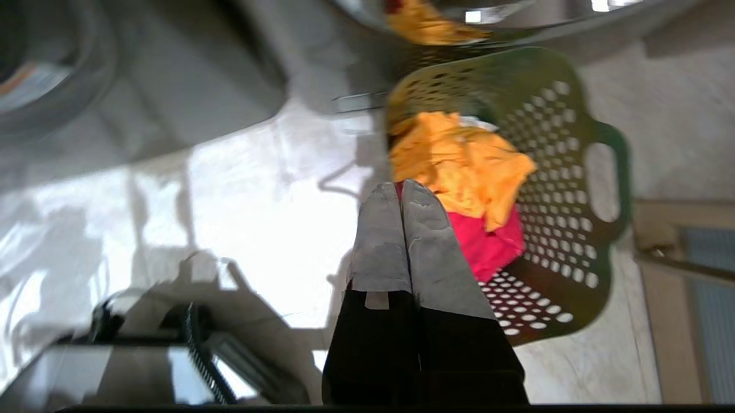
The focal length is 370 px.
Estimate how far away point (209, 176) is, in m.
0.78
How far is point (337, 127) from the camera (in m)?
0.79
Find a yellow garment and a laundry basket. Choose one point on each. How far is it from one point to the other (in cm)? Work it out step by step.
Yellow garment: pixel (460, 159), depth ≈ 63.0 cm
Laundry basket: pixel (517, 86), depth ≈ 58.3 cm
Difference across the image ≈ 13.5 cm
Depth difference = 63.0 - 58.3 = 4.7 cm
Total distance = sqrt(difference across the image^2 + depth difference^2) = sqrt(13.5^2 + 4.7^2) = 14.3 cm
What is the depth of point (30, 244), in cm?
77.0
